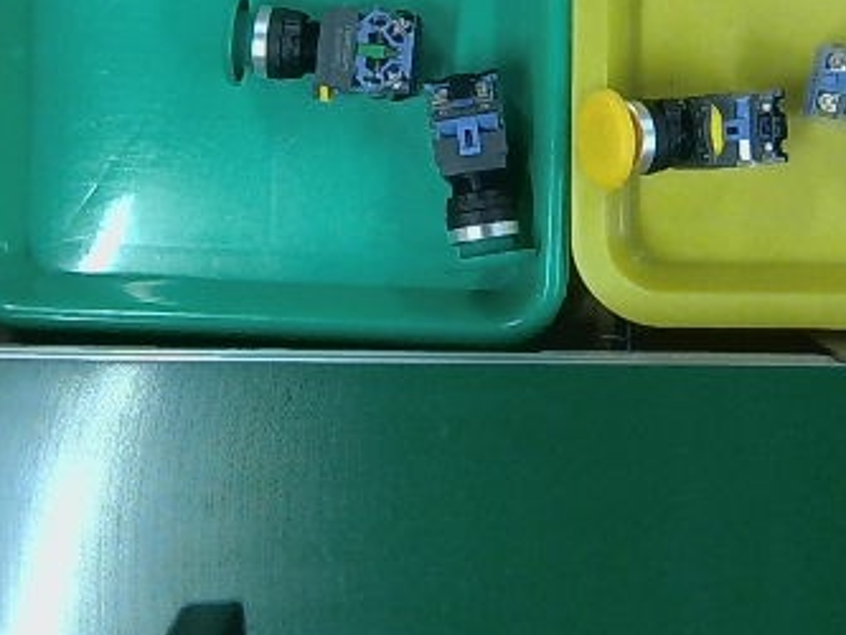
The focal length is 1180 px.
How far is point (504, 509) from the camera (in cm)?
43.5
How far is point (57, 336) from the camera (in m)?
0.494
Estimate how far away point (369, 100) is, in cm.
50.0
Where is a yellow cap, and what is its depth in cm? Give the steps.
Location: (603, 130)
Endpoints: (607, 90), (607, 189)
Size in pixels = 189 - 90 = 99 px
Actual size ~ 3.8 cm
Depth = focal length * actual size / size in pixels = 1180 * 3.8 / 99 = 45.3 cm
